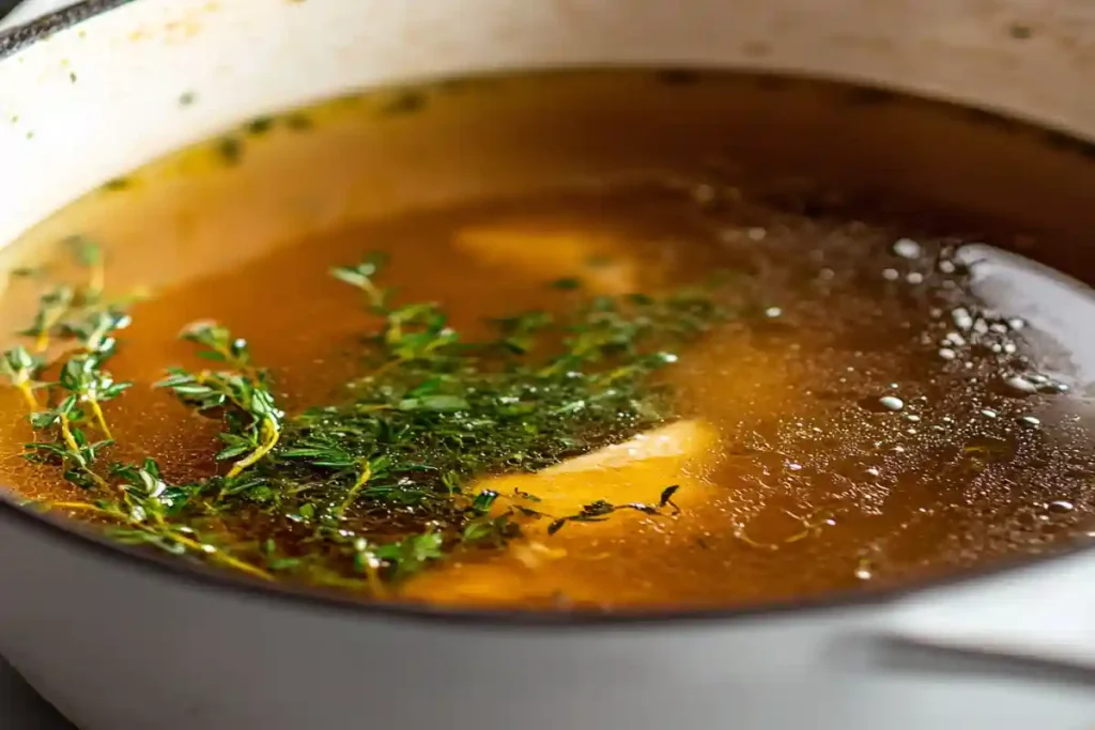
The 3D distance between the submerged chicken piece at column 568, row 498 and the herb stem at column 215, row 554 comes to 8.5 centimeters.
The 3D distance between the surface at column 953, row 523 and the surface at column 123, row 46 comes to 26.6 centimeters.
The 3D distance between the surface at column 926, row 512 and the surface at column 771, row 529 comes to 3.8 centimeters.
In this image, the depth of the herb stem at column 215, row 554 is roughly 39.4 centimeters.
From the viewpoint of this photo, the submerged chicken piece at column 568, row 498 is 43.4 centimeters away.
